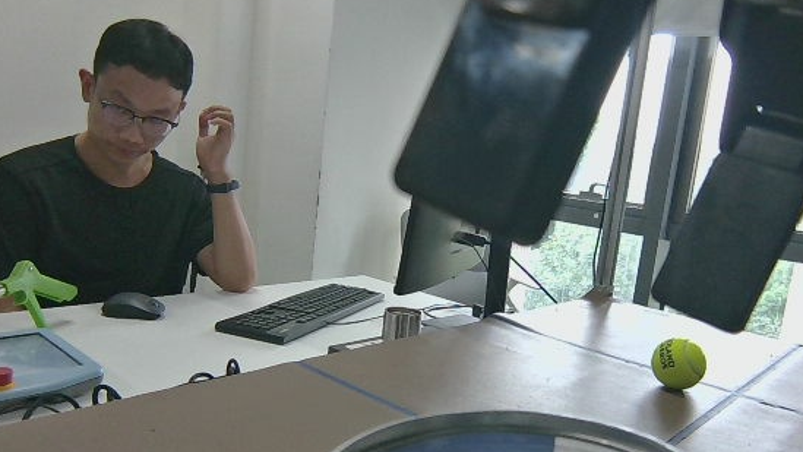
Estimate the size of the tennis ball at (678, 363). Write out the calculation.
Actual size: about 6.5 cm
Opposite edges: (651, 363), (705, 363)
Apparent size = 705 - 651 = 54 px
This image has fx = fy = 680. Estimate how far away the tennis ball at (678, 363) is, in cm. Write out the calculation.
Distance = focal length * actual size / apparent size = 680 * 6.5 / 54 = 81.9 cm
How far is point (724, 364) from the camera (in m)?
1.02
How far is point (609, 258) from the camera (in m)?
1.39
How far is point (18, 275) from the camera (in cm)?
106.3
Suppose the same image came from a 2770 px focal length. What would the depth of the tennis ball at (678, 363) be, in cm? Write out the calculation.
Distance = focal length * actual size / apparent size = 2770 * 6.5 / 54 = 333.4 cm
